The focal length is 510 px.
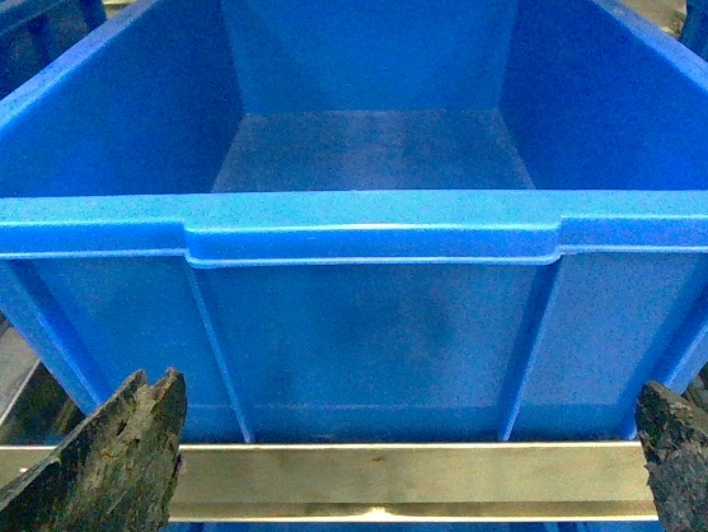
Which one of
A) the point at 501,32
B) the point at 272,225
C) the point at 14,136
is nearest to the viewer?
the point at 272,225

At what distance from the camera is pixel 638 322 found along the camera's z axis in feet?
0.64

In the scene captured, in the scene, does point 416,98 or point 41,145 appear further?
point 416,98

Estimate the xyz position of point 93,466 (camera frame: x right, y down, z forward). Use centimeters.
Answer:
(-3.8, 2.9, 7.4)

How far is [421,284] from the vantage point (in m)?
0.18

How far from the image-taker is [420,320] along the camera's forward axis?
19.6 centimetres

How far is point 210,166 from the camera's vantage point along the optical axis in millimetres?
485

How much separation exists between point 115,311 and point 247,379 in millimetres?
62

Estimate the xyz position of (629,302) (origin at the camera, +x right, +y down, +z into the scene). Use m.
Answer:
(0.104, 0.014, 0.186)

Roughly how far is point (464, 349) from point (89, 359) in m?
0.16

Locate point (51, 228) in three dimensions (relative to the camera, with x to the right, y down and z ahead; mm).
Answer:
(-96, -12, 162)

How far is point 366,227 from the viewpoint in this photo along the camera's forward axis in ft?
0.50

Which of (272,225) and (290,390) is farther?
(290,390)

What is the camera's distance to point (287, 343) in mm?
208

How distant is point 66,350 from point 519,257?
0.18 metres

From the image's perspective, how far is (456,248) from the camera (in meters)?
0.15

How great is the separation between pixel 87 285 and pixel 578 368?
0.20m

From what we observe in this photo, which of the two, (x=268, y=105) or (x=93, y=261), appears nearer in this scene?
(x=93, y=261)

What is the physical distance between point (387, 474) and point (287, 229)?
0.537ft

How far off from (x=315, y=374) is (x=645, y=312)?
0.448ft

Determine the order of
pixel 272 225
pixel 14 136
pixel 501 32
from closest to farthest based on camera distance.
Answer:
pixel 272 225 → pixel 14 136 → pixel 501 32

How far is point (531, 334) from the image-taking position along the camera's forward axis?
0.20 meters

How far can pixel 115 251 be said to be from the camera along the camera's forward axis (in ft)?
0.54
